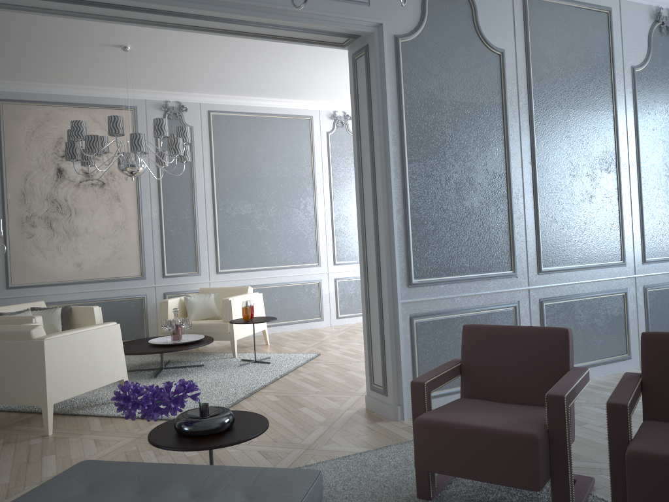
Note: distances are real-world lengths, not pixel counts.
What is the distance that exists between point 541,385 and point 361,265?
4.72 feet

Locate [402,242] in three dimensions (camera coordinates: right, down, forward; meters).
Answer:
(0.39, 0.01, 3.29)

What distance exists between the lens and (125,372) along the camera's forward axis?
3.99m

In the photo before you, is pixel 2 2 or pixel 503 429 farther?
pixel 2 2

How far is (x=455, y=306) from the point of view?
3.45 meters

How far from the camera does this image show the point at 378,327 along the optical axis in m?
3.36

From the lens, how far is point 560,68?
3.89 meters

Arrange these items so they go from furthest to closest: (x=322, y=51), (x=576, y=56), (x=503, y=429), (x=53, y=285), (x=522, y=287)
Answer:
(x=53, y=285)
(x=322, y=51)
(x=576, y=56)
(x=522, y=287)
(x=503, y=429)

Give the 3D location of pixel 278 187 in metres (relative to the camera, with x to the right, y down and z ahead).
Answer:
(-0.66, -0.63, 6.86)

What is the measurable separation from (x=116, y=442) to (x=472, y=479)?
2034 mm

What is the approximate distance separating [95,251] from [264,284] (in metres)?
1.87

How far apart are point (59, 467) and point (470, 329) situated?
6.79 feet

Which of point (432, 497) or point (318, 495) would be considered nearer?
point (318, 495)

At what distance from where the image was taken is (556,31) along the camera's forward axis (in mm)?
3885

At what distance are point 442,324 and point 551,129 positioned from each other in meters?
1.53

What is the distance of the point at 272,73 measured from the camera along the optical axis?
5.80 m

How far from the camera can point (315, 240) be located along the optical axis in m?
7.06

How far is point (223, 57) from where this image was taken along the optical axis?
5.24 meters

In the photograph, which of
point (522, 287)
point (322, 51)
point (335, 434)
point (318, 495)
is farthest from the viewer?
point (322, 51)

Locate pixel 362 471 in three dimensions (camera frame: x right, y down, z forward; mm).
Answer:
(124, 1006, 2527)

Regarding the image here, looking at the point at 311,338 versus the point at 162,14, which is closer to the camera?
the point at 162,14

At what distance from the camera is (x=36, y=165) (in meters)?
5.73

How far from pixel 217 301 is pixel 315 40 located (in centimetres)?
335
